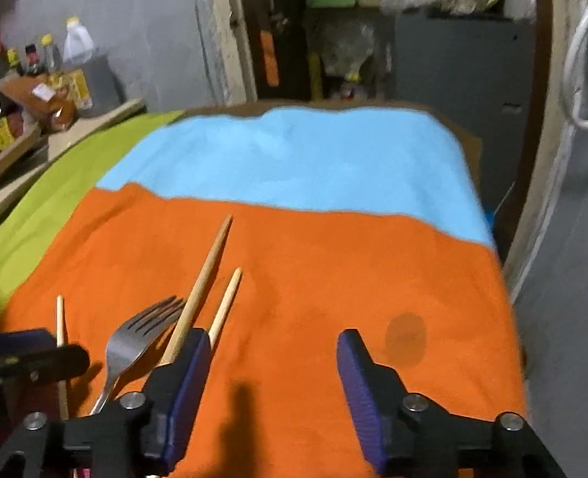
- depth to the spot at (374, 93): 1427 millimeters
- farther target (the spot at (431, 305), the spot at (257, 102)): the spot at (257, 102)
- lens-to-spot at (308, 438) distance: 125 millimeters
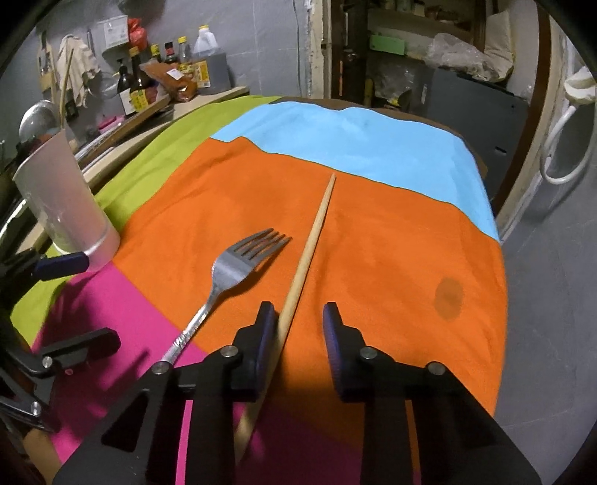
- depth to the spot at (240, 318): 126 millimeters
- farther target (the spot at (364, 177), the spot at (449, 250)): the spot at (364, 177)
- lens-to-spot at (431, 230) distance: 157 millimeters
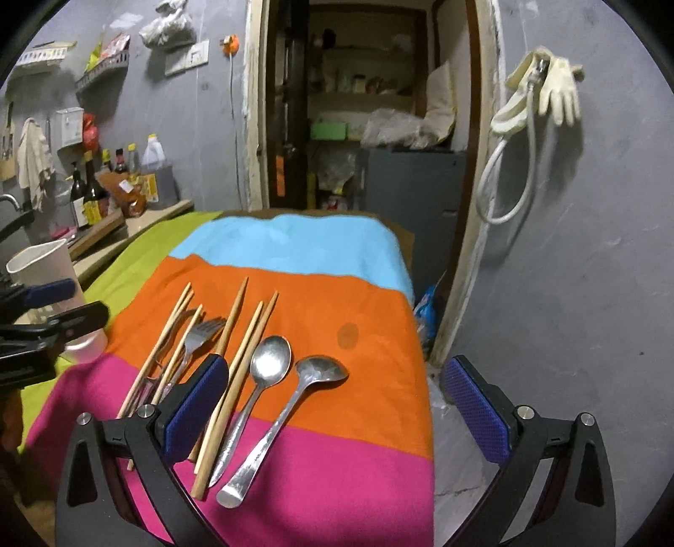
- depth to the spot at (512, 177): 601 millimeters
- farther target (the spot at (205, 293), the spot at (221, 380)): the spot at (205, 293)
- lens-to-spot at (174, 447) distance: 56 millimeters
